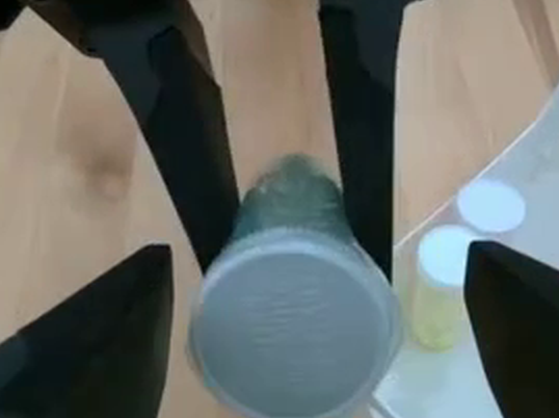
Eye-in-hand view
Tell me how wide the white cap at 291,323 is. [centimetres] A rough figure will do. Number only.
3
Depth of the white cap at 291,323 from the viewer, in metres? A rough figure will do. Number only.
0.09
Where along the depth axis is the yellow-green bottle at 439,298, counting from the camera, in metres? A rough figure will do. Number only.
0.26
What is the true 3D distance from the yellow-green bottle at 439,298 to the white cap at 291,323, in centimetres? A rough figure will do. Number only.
19
